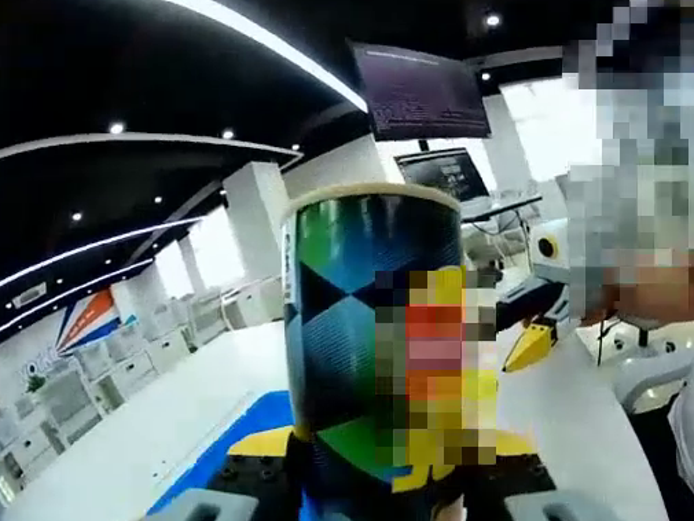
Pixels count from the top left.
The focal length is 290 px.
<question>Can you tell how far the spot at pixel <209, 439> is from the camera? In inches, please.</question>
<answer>14.5 in.</answer>
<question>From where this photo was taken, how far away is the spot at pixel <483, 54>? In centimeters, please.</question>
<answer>270.2 cm.</answer>
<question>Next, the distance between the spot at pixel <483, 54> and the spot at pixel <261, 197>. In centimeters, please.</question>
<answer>368.2 cm.</answer>
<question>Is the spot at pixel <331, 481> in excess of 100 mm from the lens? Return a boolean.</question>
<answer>False</answer>
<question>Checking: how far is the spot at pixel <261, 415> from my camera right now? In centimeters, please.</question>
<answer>29.2 cm.</answer>
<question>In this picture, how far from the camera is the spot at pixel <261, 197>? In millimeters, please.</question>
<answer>4176 mm.</answer>
